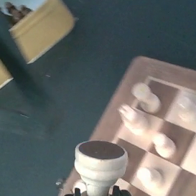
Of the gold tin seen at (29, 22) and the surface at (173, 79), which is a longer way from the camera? the gold tin seen at (29, 22)
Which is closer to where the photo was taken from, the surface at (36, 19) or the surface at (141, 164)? the surface at (141, 164)
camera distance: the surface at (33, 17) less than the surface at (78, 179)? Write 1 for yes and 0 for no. 0
